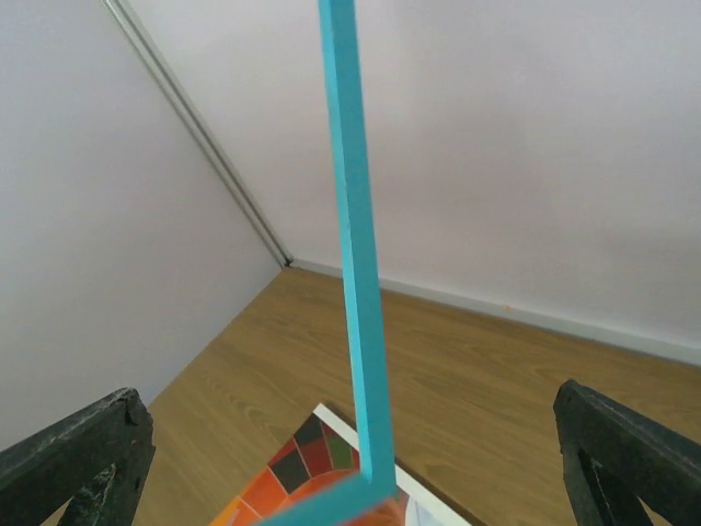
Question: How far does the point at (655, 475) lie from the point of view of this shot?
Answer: 6.4 cm

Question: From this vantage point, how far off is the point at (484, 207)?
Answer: 51.7 cm

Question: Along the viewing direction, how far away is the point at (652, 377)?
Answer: 45.5 cm

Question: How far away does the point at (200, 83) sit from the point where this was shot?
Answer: 72.6 cm

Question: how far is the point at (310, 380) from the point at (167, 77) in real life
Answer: 59.3 cm

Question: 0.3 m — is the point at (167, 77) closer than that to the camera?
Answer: no

